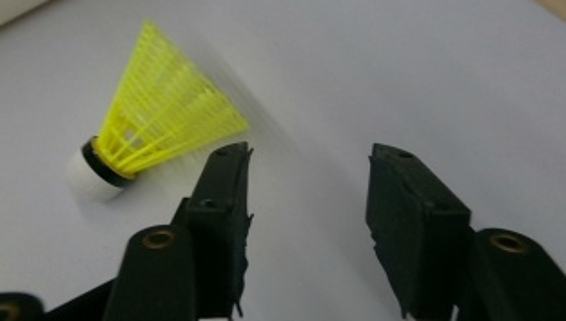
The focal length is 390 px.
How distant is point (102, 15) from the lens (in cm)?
23.3

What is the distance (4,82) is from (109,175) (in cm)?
11.3

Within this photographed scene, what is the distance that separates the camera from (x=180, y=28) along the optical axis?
0.741 feet

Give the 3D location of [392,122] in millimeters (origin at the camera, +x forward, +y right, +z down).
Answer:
(194, 54, -19)

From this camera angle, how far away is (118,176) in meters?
0.168

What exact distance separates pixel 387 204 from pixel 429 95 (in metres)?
0.125

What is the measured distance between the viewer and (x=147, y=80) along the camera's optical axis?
0.492 ft

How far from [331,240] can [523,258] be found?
0.362 feet

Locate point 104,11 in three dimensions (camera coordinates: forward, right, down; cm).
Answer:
(23.4, -11.0, -9.1)

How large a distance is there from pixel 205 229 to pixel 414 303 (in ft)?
0.142

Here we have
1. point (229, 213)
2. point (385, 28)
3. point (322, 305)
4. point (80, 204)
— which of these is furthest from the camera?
point (385, 28)

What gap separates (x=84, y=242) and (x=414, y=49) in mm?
191

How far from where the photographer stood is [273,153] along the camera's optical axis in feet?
0.627

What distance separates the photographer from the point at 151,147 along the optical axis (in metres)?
0.165

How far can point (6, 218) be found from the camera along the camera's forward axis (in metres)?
0.185

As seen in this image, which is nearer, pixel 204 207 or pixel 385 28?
pixel 204 207

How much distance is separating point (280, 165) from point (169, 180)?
54mm

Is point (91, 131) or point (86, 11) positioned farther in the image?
point (86, 11)

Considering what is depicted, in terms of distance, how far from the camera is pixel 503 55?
0.207 metres

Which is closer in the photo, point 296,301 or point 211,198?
point 211,198

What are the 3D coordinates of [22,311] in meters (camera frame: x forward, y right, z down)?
(0.056, -0.038, 0.022)

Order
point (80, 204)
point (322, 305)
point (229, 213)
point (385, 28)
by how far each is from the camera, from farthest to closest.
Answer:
point (385, 28), point (80, 204), point (322, 305), point (229, 213)

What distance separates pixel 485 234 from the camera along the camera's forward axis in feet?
0.234
